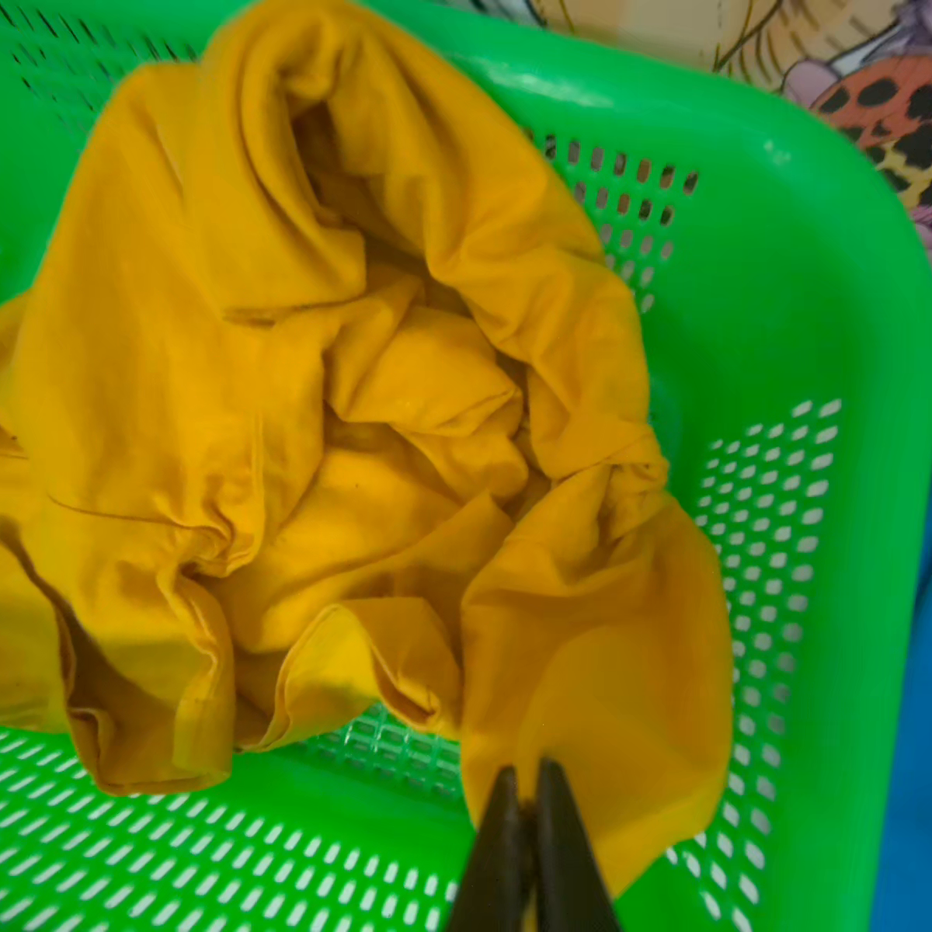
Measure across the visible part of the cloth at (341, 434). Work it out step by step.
Real size ≈ 21.1 cm
Opposite edges: (254, 750), (444, 62)
Size in pixels = √((444 − 254)² + (750 − 62)²) = 714 px
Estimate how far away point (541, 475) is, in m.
0.199
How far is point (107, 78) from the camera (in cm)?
17.6
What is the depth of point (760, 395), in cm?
17.4
